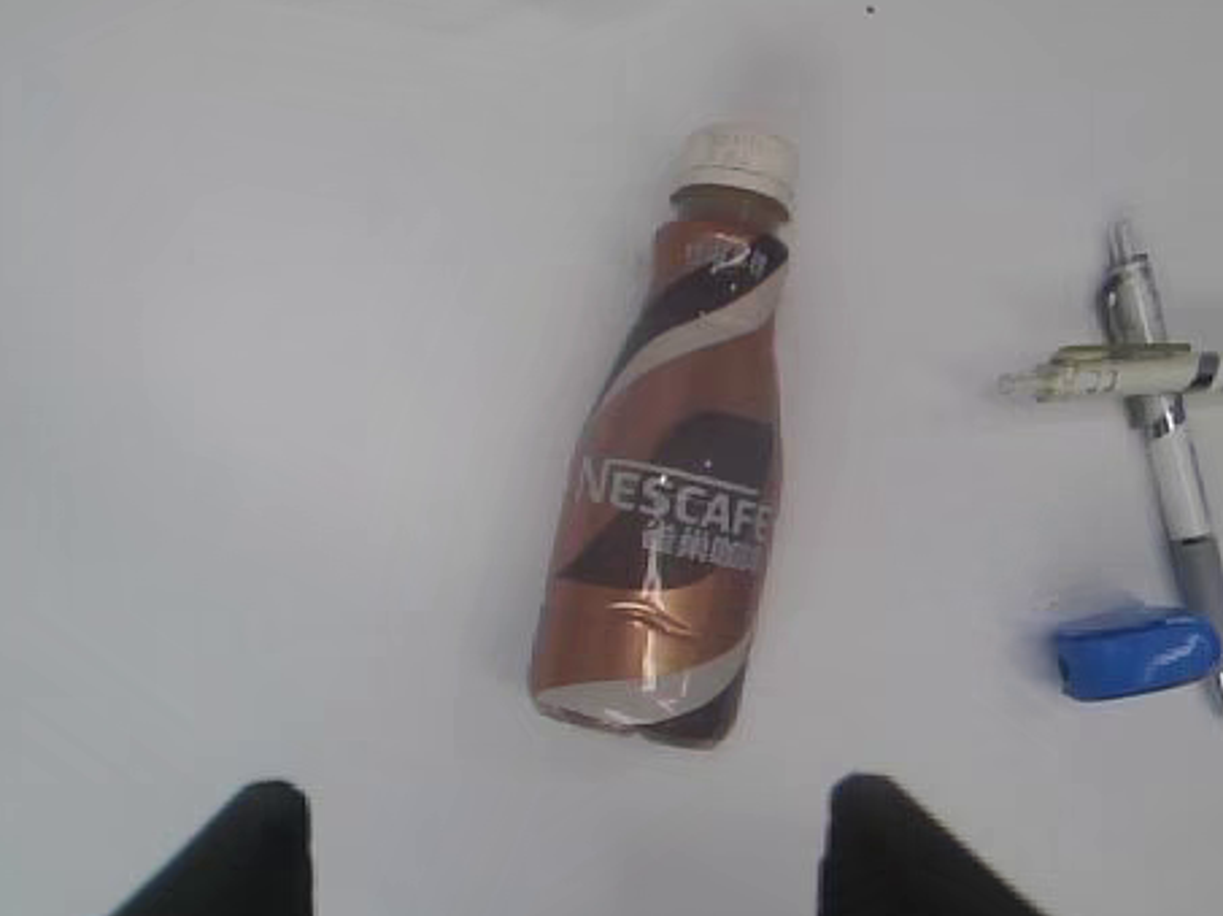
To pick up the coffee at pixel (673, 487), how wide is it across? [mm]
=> 51
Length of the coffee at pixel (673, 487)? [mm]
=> 162
